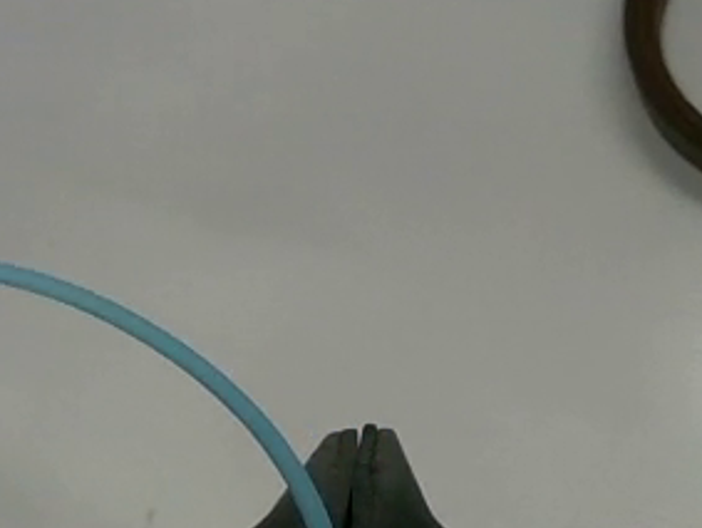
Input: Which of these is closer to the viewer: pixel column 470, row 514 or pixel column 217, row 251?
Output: pixel column 470, row 514
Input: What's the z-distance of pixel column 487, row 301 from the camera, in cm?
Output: 38.4
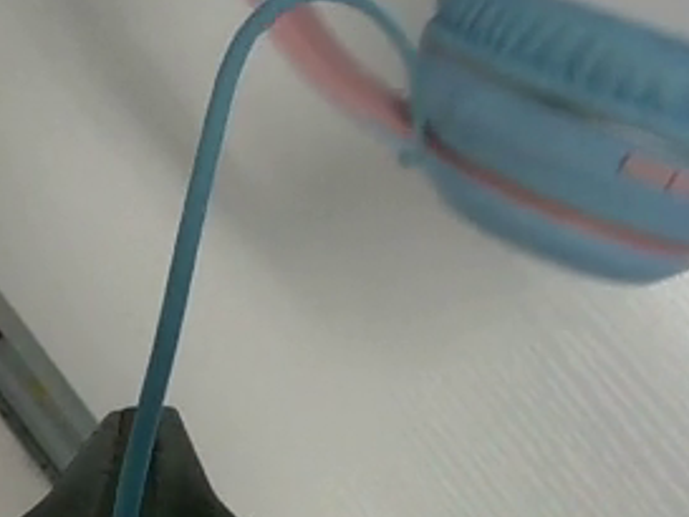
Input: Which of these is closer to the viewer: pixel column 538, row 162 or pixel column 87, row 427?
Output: pixel column 538, row 162
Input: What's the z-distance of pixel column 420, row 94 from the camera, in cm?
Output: 24.0
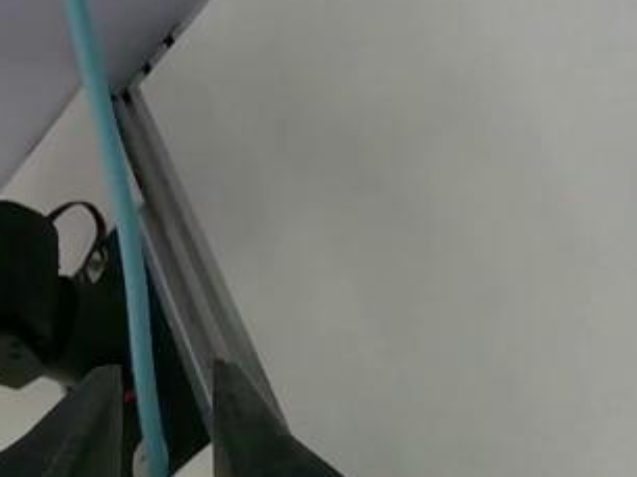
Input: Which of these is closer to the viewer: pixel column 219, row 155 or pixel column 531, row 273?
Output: pixel column 531, row 273
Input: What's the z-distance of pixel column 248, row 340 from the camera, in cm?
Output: 45.6
